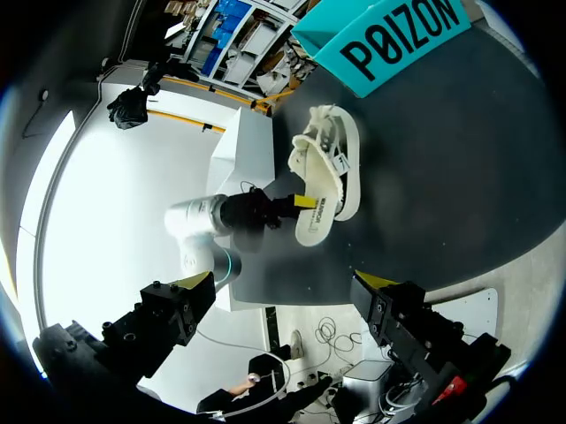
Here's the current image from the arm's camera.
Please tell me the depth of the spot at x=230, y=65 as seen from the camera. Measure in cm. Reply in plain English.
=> Estimated at 166 centimetres.
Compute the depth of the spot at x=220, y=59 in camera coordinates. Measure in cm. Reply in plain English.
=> I'd say 159 centimetres.
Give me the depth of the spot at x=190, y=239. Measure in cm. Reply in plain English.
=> Close to 40 centimetres.
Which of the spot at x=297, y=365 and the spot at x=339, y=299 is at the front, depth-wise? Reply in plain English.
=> The spot at x=339, y=299 is closer.
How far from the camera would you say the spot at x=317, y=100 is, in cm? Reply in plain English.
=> 47 centimetres.
